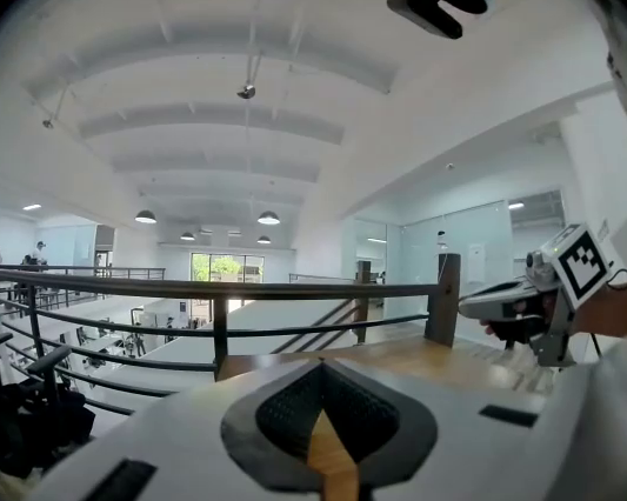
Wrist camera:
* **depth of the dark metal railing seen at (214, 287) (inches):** 29.1
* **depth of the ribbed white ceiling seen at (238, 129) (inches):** 129.7
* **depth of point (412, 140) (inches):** 67.0
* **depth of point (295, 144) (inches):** 151.2
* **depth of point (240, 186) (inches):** 211.9
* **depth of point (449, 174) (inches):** 118.1
